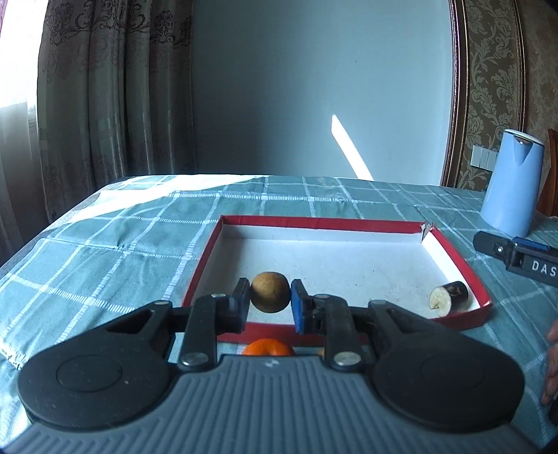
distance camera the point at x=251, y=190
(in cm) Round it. 56 centimeters
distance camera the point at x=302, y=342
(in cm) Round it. 20 centimeters
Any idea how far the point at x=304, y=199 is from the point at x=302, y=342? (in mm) 350 millimeters
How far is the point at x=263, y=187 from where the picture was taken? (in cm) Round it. 58 centimeters
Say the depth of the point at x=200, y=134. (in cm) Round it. 127 centimeters
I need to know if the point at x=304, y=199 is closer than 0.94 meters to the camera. yes
